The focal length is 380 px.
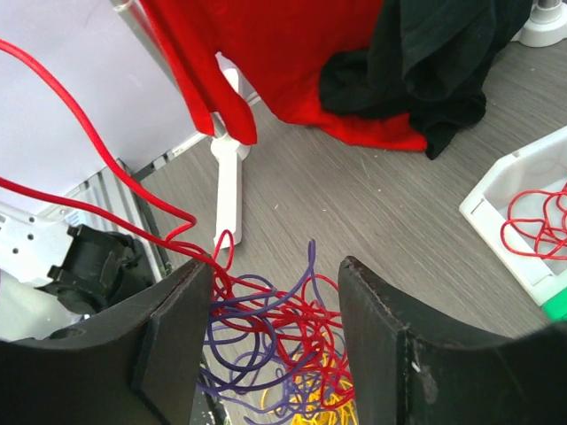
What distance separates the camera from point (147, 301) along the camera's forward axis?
95 millimetres

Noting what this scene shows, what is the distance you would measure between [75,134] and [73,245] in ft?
1.09

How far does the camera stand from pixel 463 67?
0.27m

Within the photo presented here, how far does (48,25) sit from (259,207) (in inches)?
15.44

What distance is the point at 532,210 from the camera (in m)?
0.40

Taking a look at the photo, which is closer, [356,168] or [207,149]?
[356,168]

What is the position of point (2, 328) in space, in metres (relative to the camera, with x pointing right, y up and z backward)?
(-0.439, -0.181, -0.586)

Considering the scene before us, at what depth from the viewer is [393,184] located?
48.1 centimetres

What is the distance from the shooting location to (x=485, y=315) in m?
0.37

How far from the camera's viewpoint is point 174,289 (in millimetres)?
103

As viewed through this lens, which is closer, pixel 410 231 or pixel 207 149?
pixel 410 231

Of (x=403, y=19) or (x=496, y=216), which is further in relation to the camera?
(x=496, y=216)

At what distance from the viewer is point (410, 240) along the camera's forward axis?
1.424ft

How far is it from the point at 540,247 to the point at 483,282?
0.07m

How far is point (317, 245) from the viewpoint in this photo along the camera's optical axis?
47.3cm

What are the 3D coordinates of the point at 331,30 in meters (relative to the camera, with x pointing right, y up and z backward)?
(0.063, 0.237, -0.500)

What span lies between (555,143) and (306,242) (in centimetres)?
27.6

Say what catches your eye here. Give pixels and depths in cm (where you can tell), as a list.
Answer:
- white bin (504, 173): 36.4 cm
- cables (282, 355)
